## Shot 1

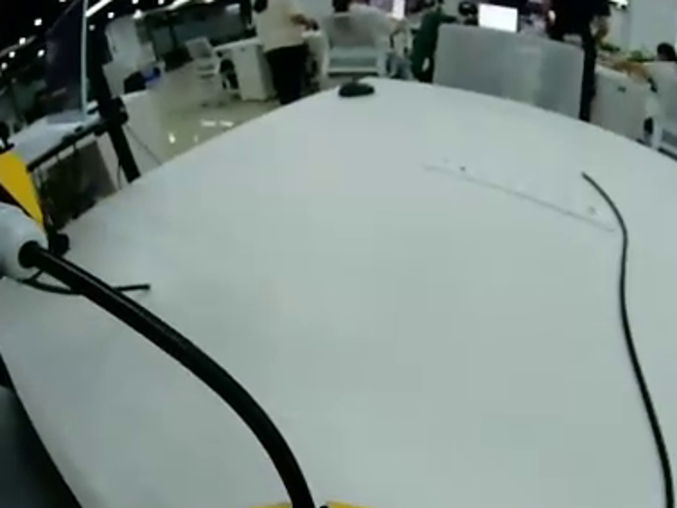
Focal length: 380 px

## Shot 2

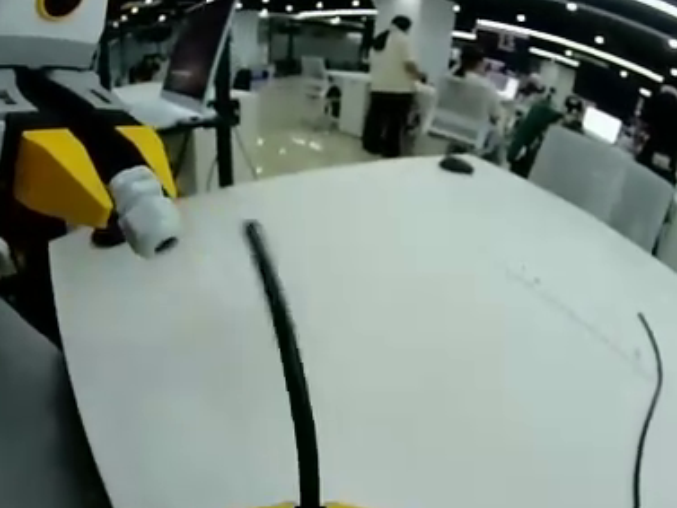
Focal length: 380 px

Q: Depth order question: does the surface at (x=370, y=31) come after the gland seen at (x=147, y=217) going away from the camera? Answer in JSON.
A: {"result": true}
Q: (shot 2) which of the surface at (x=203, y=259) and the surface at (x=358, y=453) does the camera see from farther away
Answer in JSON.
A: {"result": "surface at (x=203, y=259)"}
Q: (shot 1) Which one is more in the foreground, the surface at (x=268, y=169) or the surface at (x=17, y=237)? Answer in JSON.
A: {"result": "surface at (x=17, y=237)"}
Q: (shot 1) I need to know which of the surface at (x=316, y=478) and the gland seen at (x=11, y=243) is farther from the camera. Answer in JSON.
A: {"result": "surface at (x=316, y=478)"}
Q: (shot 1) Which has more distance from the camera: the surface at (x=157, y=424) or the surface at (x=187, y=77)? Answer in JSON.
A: {"result": "surface at (x=187, y=77)"}
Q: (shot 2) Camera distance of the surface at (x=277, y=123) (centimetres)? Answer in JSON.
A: {"result_cm": 480.2}
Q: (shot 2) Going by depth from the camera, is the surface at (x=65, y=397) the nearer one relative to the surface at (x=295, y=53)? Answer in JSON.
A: {"result": true}
